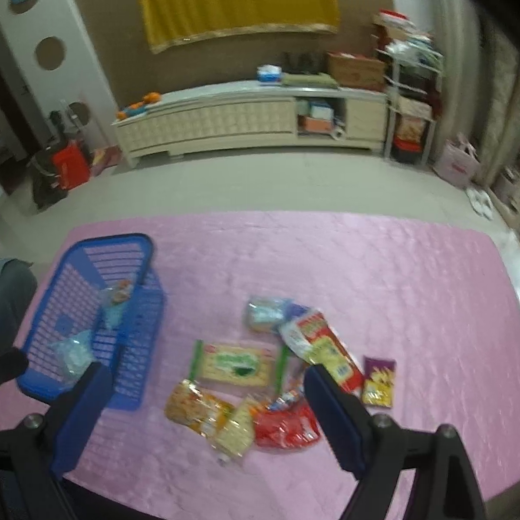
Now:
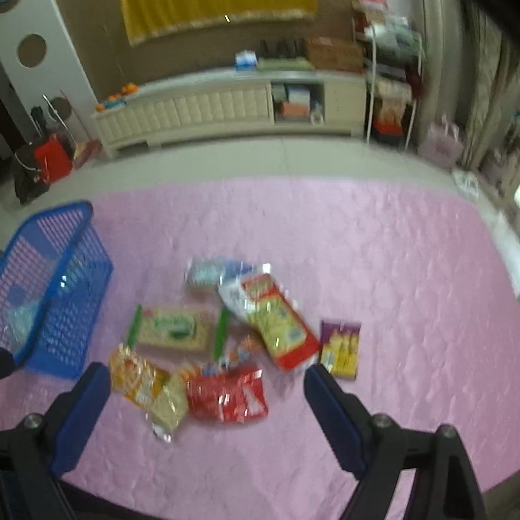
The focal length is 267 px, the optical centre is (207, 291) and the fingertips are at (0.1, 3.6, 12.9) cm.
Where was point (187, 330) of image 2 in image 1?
[251, 367]
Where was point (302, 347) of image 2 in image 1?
[349, 382]
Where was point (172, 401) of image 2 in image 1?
[237, 431]
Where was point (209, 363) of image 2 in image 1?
[274, 399]
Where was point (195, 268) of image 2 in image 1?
[254, 307]
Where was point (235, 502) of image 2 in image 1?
[291, 515]
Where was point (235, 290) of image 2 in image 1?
[292, 330]
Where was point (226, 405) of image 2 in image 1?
[287, 434]
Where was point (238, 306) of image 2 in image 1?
[296, 345]
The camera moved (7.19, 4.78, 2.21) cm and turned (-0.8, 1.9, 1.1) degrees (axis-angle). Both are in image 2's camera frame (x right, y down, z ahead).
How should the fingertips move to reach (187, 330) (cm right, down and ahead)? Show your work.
Match in image 1: (251, 367)
Lens distortion: small
Without the rotation = (251, 367) rotated by (0.8, -1.9, -1.1) degrees = (243, 362)
Disparity in x = 243 - 187 = 56 px
Pixels from centre = 243 - 207 = 36 px
Depth = (focal length × move right - pixels from centre × move ahead) / disparity = (267 × 7.19 - 36 × 2.21) / 56 = (1919.73 - 79.56) / 56 = 1840.17 / 56 = 32.9 cm
Right of the camera = (x - centre x) × depth / focal length = (187 - 207) × 32.9 / 267 = -2.5 cm
Down from the camera = (y - centre y) × depth / focal length = (330 - 291) × 32.9 / 267 = 4.8 cm
From the fingertips = (right, down, depth) - fingertips = (-2.5, 4.8, 32.9) - (0.1, 3.6, 12.9) = (-2.6, 1.2, 20.0) cm
Between the fingers? no
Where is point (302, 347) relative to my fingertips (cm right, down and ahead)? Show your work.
Match in image 1: (349, 382)
Lens distortion: too large to triangulate
Depth by eye ≈ 28.6 cm
Right of the camera ≈ 10.9 cm
Down from the camera ≈ 6.4 cm
From the fingertips = (right, down, depth) - fingertips = (10.9, 6.4, 28.6) - (0.1, 3.6, 12.9) = (10.8, 2.8, 15.7) cm
Between the fingers? no
